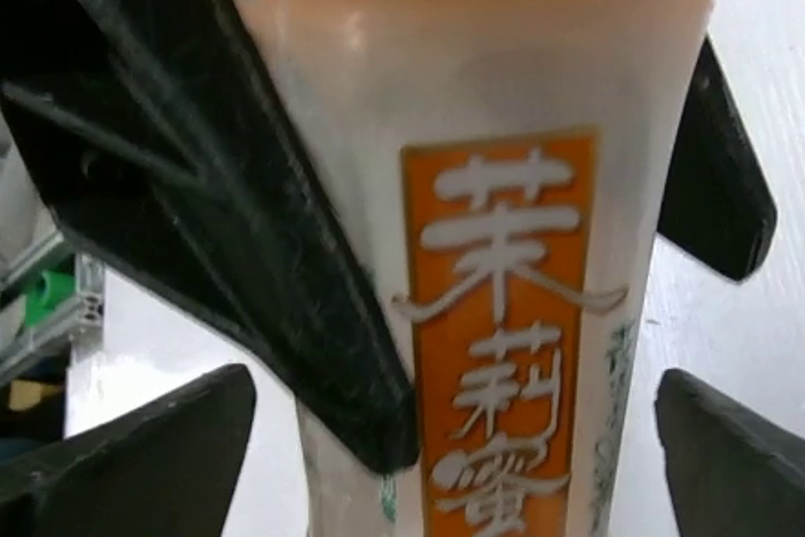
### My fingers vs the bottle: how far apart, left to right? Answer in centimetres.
Right: 0.6 centimeters.

